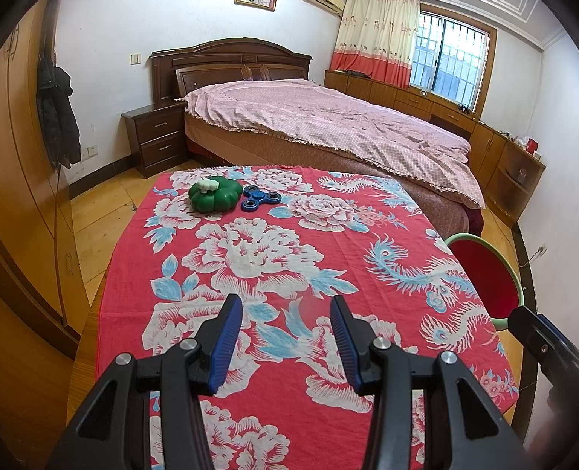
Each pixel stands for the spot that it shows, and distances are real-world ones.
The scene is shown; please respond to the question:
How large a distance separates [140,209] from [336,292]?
362 millimetres

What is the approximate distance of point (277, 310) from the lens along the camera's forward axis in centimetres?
24.7

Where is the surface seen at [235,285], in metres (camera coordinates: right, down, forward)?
(-0.065, 0.060, 0.266)

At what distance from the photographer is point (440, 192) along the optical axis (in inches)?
28.37

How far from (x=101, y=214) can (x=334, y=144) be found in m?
1.464

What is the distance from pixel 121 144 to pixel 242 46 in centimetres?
148.5

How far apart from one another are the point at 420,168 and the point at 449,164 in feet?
0.651

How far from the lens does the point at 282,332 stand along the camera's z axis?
0.746 ft

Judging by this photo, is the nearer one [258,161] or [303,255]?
[303,255]

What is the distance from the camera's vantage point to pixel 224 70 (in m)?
1.714

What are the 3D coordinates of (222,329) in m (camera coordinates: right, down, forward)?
(-0.027, 0.038, 0.085)

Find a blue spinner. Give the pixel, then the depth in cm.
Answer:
[260, 197], 39.4 cm

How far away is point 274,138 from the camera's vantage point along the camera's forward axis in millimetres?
1062

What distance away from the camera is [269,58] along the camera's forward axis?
2057 millimetres

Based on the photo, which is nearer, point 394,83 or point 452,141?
point 452,141

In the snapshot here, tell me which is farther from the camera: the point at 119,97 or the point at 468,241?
the point at 119,97

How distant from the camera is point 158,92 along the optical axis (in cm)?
143.7

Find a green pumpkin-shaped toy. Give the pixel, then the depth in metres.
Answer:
(215, 196), 0.358 metres

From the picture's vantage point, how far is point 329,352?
8.38 inches
